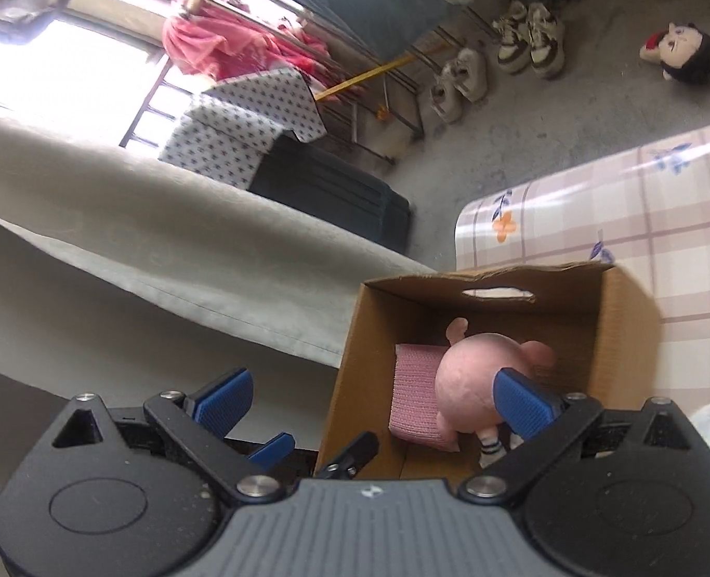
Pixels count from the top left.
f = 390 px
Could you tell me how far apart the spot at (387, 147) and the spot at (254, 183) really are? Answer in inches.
29.3
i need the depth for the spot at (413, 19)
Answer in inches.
44.2
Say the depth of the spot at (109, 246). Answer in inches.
25.4
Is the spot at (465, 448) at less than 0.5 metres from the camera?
yes
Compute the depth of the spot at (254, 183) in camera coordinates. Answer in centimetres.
96.8
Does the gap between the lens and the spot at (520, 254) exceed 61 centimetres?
no
